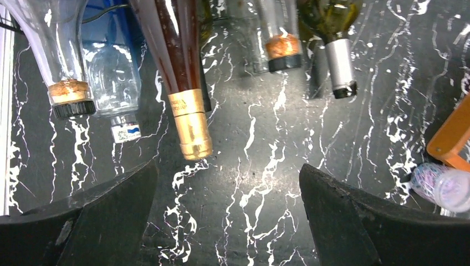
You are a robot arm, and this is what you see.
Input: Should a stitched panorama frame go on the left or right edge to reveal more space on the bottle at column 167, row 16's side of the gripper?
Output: left
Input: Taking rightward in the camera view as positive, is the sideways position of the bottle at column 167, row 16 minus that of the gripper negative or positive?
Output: negative
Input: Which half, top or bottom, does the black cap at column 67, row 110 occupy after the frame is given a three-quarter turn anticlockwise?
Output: top
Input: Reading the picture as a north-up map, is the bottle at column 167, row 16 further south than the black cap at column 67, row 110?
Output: no
